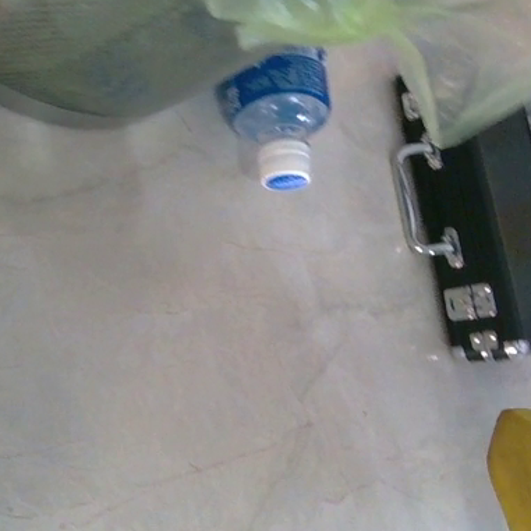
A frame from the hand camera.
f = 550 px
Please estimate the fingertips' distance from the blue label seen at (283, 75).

Around 0.263 m

